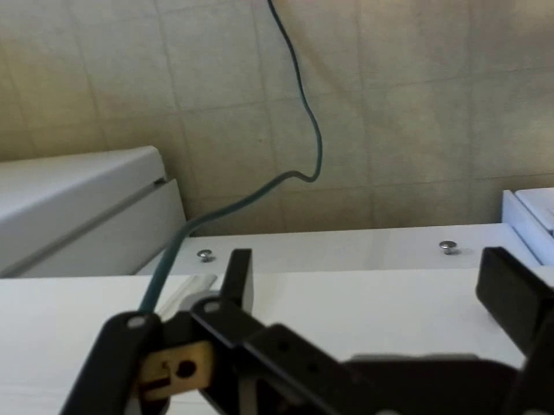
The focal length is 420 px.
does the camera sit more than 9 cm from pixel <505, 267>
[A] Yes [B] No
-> A
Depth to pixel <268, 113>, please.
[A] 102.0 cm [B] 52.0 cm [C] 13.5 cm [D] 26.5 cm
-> A
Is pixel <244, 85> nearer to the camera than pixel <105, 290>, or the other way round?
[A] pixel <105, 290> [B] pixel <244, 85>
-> A
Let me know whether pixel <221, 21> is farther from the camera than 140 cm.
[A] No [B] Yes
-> A
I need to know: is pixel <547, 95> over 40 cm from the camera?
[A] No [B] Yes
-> B
